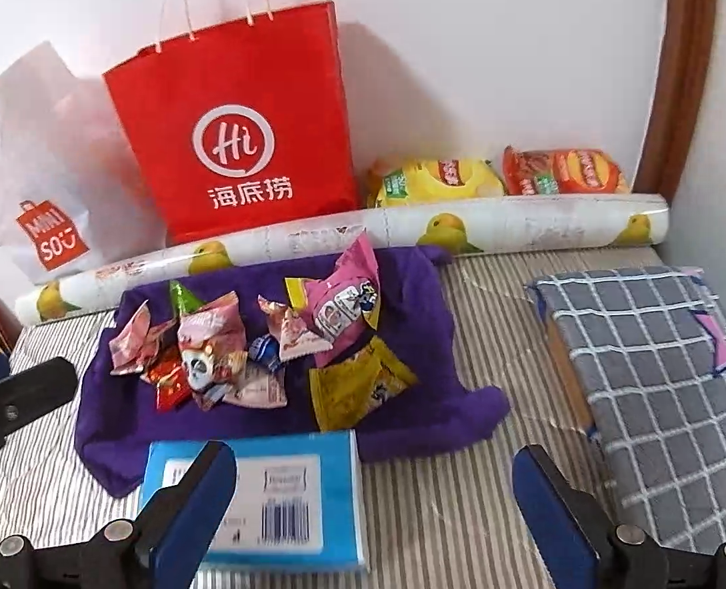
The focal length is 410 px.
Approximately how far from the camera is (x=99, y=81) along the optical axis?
0.392 m

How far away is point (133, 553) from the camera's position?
0.202 ft

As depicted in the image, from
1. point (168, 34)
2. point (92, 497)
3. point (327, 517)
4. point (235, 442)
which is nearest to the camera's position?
point (327, 517)

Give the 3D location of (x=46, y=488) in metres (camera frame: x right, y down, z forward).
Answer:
(-0.326, 0.184, 0.288)

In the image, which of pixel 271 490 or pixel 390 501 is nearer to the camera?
pixel 271 490

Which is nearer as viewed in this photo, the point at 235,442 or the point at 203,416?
the point at 235,442

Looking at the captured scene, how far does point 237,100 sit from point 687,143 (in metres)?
0.607

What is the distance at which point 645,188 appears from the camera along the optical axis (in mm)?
540

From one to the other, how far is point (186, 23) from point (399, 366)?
454 mm

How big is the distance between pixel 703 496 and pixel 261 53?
0.524 meters

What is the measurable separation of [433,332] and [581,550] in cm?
28.5

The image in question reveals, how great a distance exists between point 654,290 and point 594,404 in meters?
0.174

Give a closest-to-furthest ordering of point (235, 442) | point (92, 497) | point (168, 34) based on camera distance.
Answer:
1. point (235, 442)
2. point (92, 497)
3. point (168, 34)

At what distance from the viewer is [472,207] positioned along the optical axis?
0.410 m

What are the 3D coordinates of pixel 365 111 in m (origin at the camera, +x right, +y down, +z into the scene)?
(0.001, -0.235, 0.489)

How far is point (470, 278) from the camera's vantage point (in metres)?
0.432

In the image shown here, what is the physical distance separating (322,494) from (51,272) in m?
0.458

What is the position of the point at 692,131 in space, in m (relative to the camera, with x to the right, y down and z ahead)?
(0.478, -0.259, 0.425)

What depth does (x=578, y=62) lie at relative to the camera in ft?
1.425

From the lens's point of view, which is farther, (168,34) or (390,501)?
(168,34)

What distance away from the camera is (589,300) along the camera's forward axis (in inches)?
13.53

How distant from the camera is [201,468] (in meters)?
0.095

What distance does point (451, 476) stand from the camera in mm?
282
